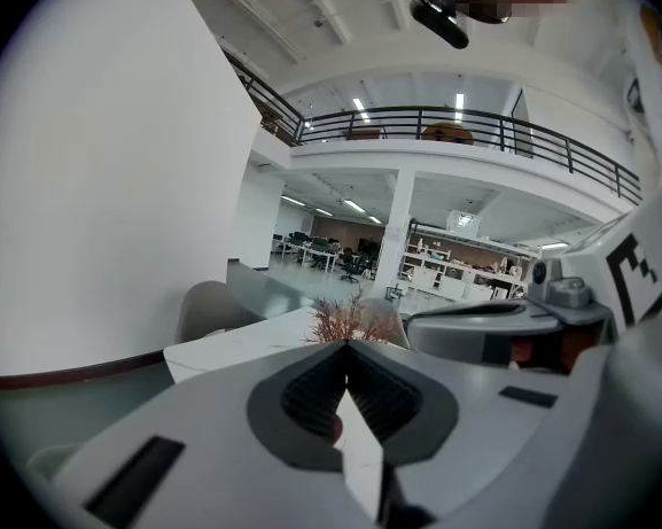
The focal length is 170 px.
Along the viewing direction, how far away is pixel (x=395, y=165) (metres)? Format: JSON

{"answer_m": 2.21}

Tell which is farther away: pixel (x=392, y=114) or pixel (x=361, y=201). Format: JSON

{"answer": "pixel (x=361, y=201)"}

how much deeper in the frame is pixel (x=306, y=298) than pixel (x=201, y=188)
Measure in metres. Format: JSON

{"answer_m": 2.32}

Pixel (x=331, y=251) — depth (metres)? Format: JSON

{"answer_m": 5.04}

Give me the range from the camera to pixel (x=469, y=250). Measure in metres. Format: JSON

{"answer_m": 4.12}

